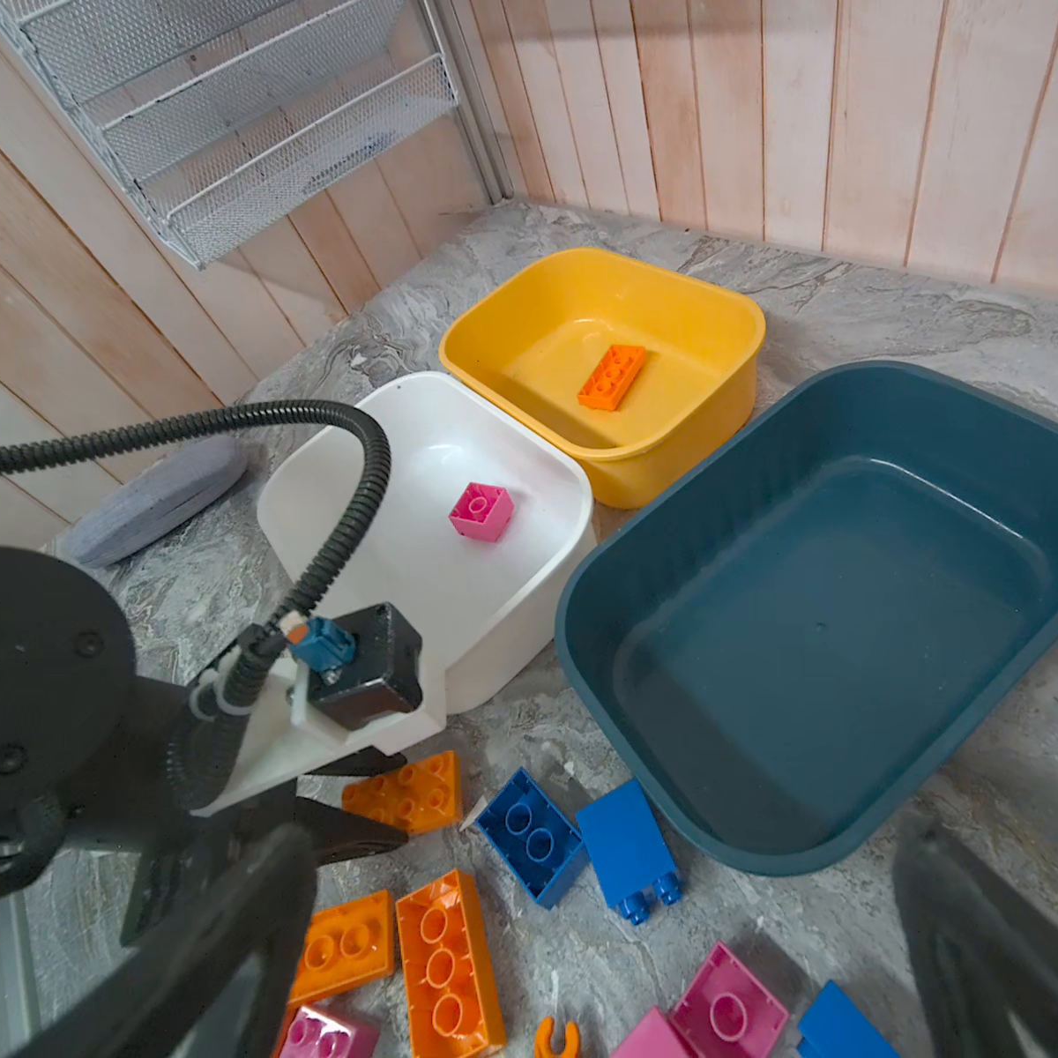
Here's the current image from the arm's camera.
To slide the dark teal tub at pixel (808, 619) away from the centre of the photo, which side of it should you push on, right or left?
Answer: left
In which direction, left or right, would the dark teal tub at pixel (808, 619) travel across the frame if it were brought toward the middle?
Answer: left
